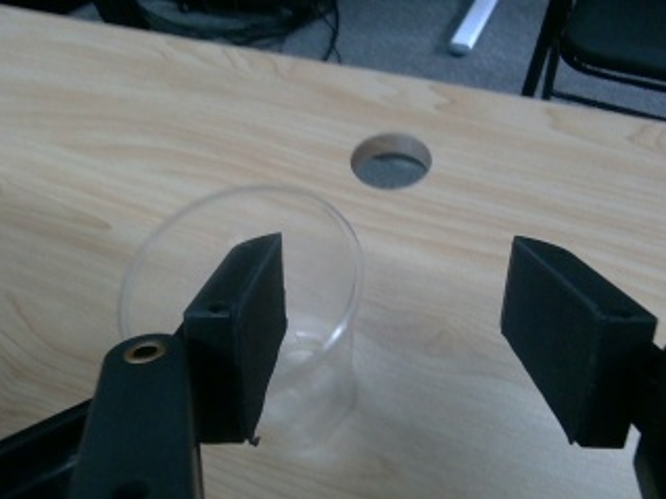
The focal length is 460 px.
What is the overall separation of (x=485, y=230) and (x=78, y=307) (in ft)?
0.73

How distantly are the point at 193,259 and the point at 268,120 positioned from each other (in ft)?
0.63

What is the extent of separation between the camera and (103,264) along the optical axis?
0.852ft

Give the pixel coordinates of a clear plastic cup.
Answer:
(316, 330)

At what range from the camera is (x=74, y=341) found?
23.3cm

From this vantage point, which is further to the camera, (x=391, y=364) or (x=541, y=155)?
(x=541, y=155)

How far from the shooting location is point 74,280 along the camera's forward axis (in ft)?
0.84

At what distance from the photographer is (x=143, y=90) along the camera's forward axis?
35.4cm

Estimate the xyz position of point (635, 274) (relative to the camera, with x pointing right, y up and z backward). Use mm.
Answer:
(151, -12, -219)

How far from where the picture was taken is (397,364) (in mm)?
207

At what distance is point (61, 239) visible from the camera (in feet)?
0.90

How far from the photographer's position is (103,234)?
0.893 feet

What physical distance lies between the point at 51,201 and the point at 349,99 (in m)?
0.21

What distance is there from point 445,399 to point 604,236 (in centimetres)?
12.5

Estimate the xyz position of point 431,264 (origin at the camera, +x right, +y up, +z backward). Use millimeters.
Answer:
(52, -8, -236)

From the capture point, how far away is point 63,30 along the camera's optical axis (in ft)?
1.39

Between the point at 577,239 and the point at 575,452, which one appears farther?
the point at 577,239

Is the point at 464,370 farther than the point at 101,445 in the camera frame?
Yes
